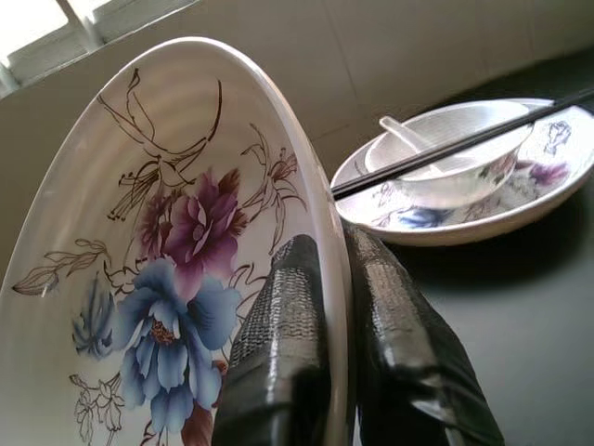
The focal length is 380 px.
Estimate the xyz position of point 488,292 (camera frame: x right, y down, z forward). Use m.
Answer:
(0.121, 0.046, 0.236)

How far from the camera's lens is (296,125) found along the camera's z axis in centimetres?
8.7

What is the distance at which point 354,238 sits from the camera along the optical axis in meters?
0.079

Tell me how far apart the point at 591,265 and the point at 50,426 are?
303mm

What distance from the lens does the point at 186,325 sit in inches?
5.57

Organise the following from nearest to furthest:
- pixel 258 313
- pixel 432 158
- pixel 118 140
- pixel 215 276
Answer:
pixel 258 313 → pixel 215 276 → pixel 118 140 → pixel 432 158

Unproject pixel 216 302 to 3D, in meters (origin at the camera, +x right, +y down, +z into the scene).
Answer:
(-0.028, 0.029, 0.132)

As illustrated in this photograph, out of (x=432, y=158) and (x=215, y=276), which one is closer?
(x=215, y=276)

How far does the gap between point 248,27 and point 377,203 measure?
33.2 cm

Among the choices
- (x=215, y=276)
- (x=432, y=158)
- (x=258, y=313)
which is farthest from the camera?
(x=432, y=158)

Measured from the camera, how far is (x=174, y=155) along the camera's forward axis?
0.169m

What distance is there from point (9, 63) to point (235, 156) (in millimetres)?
676

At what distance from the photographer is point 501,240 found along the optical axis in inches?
10.50

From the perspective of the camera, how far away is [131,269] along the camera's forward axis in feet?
0.585

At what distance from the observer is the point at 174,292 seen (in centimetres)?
15.2

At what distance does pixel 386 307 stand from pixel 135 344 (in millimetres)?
135

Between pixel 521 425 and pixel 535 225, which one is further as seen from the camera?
pixel 535 225

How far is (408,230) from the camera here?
0.267 metres

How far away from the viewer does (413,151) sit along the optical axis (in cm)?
36.4

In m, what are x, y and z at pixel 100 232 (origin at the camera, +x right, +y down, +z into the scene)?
(-0.100, 0.007, 0.190)

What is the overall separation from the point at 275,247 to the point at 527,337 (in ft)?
0.557

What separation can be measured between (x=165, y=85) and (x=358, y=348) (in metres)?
0.134

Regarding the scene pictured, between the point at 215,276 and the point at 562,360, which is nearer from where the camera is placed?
the point at 215,276
